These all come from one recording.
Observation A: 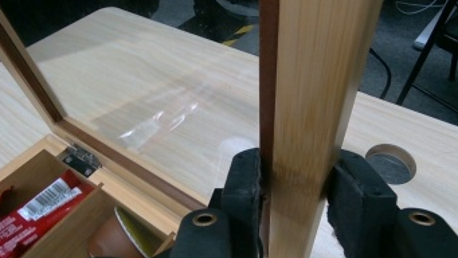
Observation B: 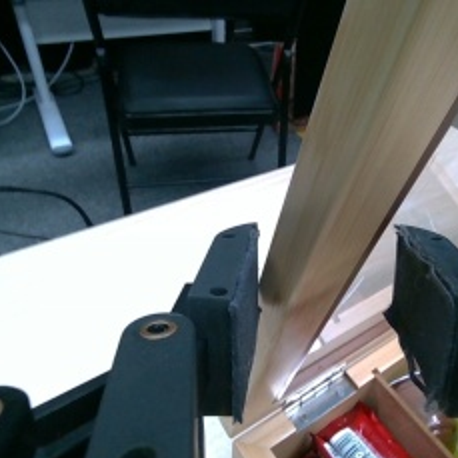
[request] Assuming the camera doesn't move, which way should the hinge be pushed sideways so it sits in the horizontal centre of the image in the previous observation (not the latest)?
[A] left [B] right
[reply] B
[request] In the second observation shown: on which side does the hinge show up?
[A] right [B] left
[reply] A
